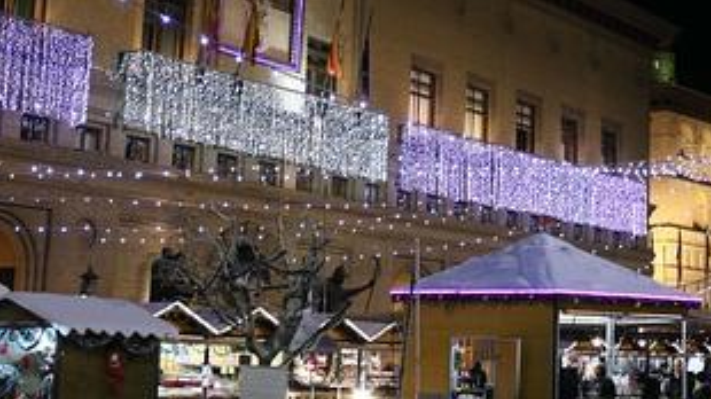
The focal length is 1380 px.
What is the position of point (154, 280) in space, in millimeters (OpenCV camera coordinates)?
(-4378, 1775, 30919)

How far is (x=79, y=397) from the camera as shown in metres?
13.7

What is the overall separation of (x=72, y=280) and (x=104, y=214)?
1568 millimetres

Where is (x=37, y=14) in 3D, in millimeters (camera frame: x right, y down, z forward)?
(-6481, -3790, 28815)

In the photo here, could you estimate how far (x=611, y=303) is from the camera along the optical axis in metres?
20.1

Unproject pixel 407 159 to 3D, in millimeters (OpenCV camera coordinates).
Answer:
(1392, -1080, 37248)

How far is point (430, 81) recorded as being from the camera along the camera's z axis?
39.2 metres

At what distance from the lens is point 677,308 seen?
828 inches

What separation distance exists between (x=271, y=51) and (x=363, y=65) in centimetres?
321

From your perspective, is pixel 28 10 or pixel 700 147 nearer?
pixel 28 10

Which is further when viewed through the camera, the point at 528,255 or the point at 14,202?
the point at 14,202

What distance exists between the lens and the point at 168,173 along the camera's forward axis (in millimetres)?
30699

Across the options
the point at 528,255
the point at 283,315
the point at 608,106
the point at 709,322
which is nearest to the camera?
the point at 283,315

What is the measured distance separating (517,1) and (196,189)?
15.2 metres

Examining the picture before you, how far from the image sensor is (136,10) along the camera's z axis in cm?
3056

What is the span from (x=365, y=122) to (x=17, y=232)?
10419mm

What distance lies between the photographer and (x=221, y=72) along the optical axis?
3182 cm

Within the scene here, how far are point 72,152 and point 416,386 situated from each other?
11191 mm

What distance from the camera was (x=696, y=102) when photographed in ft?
178

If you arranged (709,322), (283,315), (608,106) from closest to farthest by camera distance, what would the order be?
(283,315)
(709,322)
(608,106)

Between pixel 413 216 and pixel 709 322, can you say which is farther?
pixel 413 216

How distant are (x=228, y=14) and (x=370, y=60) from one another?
16.6ft

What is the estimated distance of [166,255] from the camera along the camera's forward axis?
96.3 feet
